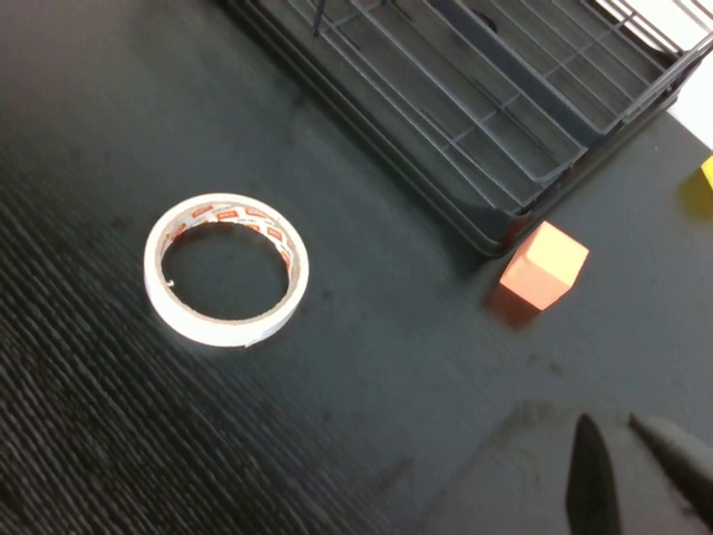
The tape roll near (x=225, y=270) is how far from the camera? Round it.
0.41 metres, roughly.
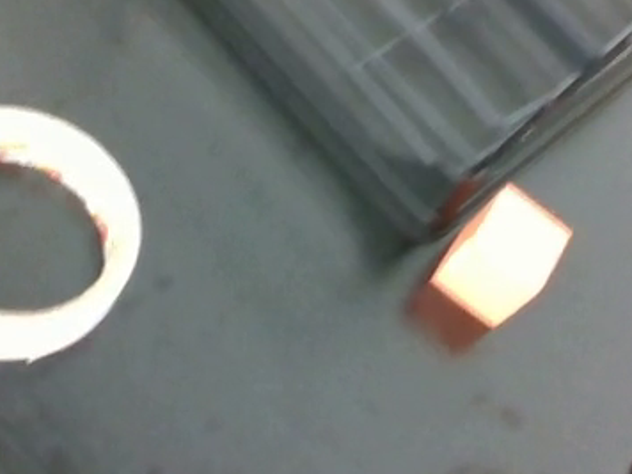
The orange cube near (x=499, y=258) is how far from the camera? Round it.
0.46 metres, roughly.
